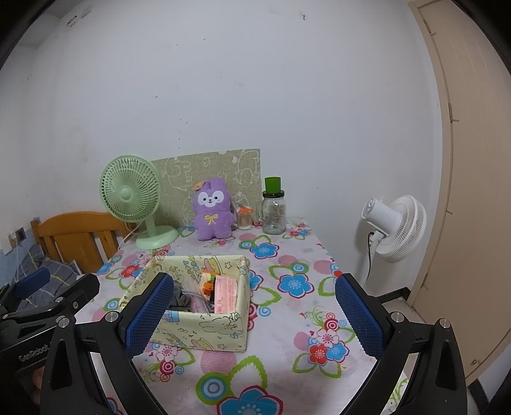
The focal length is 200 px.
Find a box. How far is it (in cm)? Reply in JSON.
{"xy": [181, 329], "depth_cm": 24.4}
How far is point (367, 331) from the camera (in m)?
0.067
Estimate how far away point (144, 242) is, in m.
0.630
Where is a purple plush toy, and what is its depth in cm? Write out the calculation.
Location: (215, 219)
Edges: (195, 214), (229, 206)
Span in the image = sqrt((229 - 195)^2 + (214 - 206)^2) = 35 px
Physical span: about 12.4 cm
Depth = focal length * physical span / span in the image = 200 * 12.4 / 35 = 70.9 cm
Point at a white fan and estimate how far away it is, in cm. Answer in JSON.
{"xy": [400, 222], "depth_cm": 62.7}
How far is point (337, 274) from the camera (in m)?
0.440
